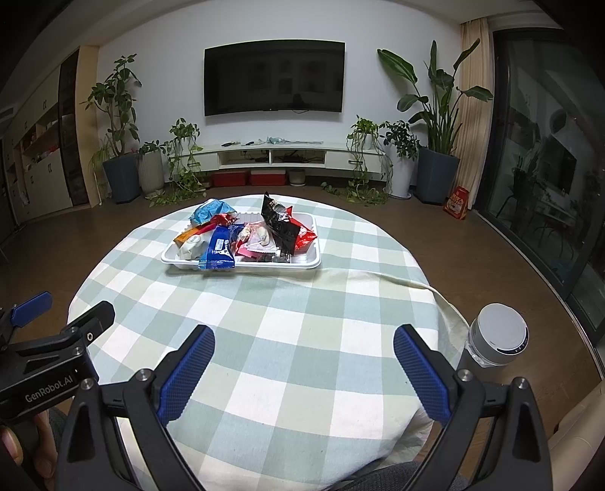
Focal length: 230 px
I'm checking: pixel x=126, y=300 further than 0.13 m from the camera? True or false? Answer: true
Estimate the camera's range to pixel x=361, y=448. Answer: 0.17 m
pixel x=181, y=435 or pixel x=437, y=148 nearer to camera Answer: pixel x=181, y=435
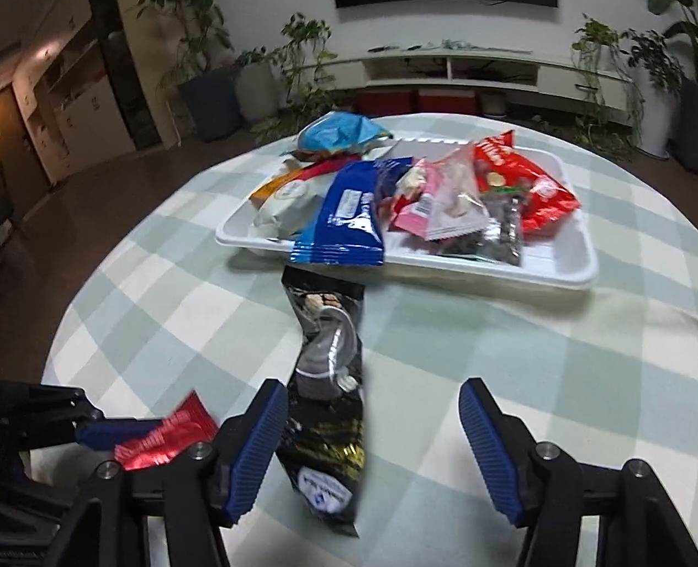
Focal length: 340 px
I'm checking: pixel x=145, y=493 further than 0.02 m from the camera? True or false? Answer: true
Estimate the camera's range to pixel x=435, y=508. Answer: 0.13 m
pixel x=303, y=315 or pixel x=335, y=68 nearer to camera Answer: pixel x=303, y=315
